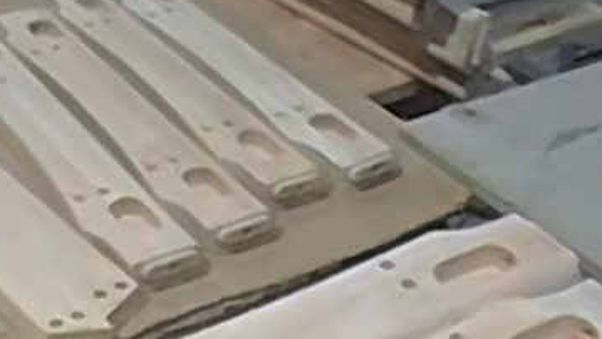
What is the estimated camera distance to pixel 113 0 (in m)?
1.373

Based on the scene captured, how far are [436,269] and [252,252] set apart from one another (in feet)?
0.922

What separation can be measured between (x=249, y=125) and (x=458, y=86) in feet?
0.963

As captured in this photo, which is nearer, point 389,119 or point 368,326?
point 368,326

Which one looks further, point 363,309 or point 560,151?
point 560,151

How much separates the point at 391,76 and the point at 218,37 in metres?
0.242

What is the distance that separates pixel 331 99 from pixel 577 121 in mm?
314

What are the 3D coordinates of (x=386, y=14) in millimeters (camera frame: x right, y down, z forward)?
(93, -169, 1240)

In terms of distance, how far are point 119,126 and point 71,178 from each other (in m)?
0.095

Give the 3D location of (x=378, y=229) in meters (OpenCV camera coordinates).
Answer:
(0.067, 0.052, 0.991)

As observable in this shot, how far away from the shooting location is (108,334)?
84.4cm

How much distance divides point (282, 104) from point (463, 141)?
0.329m

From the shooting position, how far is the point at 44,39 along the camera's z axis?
49.96 inches

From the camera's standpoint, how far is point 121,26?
1295 millimetres

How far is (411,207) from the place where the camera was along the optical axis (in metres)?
1.006

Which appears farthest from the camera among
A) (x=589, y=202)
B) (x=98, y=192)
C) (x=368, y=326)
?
(x=98, y=192)

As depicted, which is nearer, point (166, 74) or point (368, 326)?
point (368, 326)

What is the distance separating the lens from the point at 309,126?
1093 mm

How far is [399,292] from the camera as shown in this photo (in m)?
0.686

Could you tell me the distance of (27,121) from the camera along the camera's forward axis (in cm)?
111.0

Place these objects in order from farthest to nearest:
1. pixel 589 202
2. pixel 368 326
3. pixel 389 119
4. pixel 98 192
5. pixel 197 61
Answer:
pixel 197 61
pixel 389 119
pixel 98 192
pixel 589 202
pixel 368 326

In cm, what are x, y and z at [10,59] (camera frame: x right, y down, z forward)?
(-31.3, -11.8, 122.7)

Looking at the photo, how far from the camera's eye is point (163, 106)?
3.730 ft
